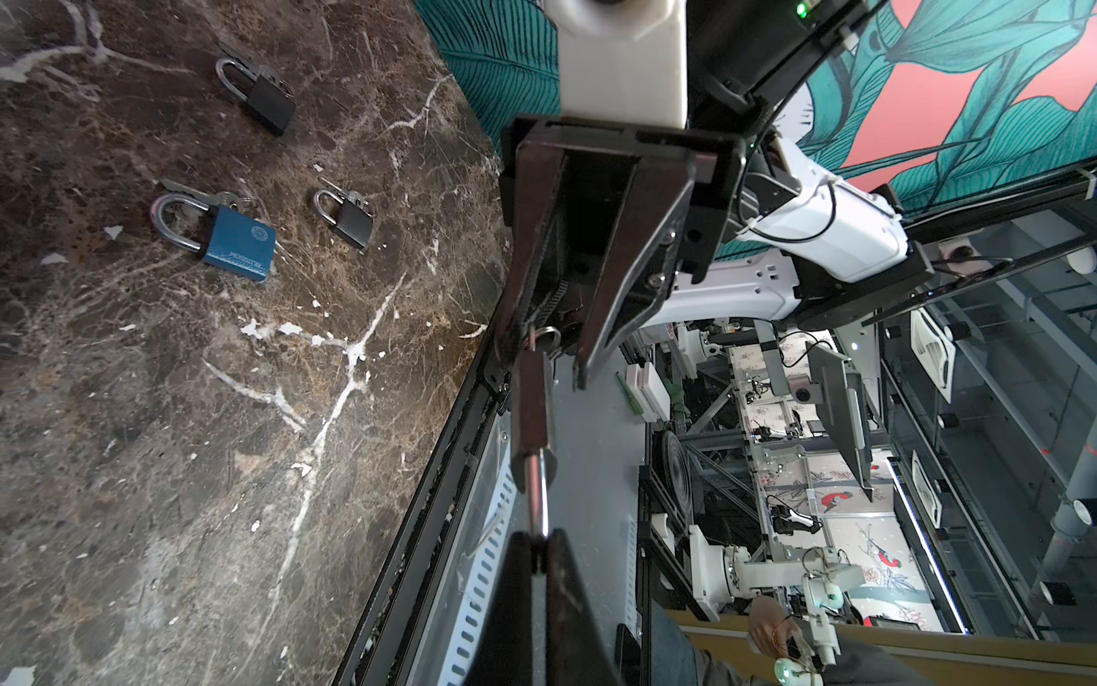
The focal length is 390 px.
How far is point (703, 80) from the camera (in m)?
0.185
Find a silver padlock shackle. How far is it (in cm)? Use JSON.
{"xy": [173, 198], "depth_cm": 22.8}
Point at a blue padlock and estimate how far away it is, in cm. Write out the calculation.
Pixel: (237, 251)
Opposite edges: (202, 260), (222, 204)
Size in the image = sqrt((222 - 202)^2 + (260 - 204)^2) = 59 px
True size ≈ 3.6 cm
Depth = focal length * true size / size in the image = 390 * 3.6 / 59 = 23.8 cm
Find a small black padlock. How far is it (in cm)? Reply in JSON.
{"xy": [268, 103], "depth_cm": 29.3}
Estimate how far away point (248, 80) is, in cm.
29.2
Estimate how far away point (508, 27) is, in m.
0.566
